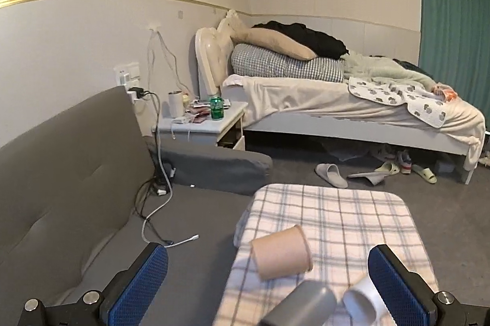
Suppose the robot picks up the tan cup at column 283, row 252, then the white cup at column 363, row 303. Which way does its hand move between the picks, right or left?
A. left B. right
B.
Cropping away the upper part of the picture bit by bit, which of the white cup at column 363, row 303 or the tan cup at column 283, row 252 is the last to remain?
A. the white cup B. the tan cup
A.
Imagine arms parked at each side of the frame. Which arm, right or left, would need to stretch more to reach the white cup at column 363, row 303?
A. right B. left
B.
